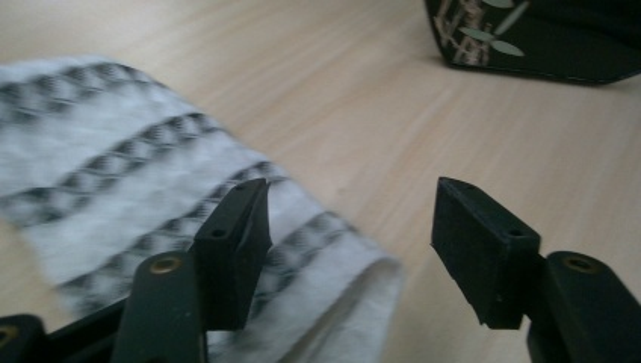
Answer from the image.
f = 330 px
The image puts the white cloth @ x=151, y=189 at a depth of 139 mm.
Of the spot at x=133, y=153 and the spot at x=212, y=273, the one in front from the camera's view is the spot at x=212, y=273.
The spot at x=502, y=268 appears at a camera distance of 68 mm.
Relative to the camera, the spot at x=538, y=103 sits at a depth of 189 mm.
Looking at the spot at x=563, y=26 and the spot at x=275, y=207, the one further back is the spot at x=563, y=26.
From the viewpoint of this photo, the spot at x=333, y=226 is 135 mm away.
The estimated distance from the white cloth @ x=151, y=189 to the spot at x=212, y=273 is 88 mm.
